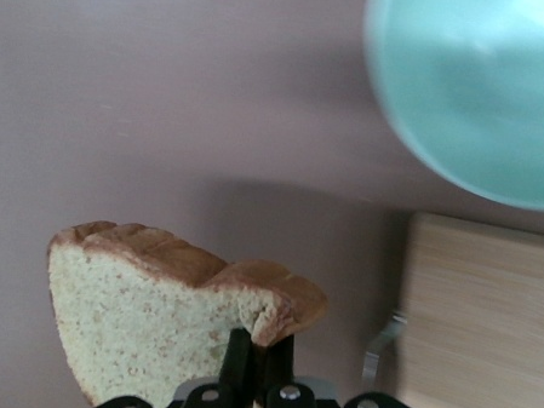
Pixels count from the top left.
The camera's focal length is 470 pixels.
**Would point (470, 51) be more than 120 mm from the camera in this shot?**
yes

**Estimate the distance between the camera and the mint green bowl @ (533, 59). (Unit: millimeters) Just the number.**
200

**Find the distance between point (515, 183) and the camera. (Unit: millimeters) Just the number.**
191

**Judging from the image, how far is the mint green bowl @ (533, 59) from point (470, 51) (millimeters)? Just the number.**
27

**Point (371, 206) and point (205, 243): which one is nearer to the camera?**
point (371, 206)

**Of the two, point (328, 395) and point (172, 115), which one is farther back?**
point (172, 115)

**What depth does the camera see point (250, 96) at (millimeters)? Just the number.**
289

